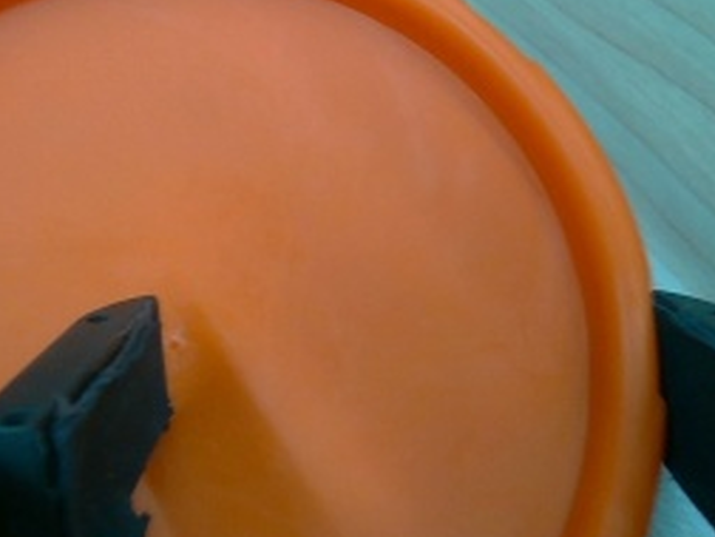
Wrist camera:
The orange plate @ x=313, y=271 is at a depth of 3.9 in.
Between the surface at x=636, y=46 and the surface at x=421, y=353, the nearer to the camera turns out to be the surface at x=421, y=353.
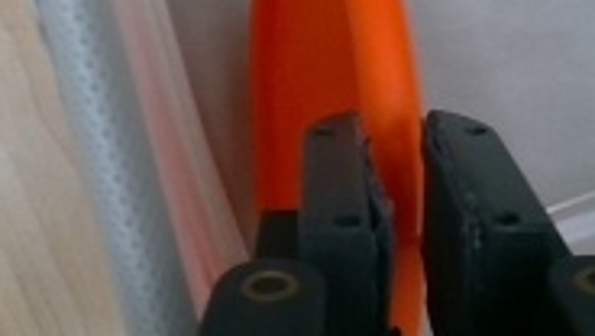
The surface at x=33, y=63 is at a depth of 9.8 in.
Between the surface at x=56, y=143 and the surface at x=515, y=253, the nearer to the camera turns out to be the surface at x=515, y=253.
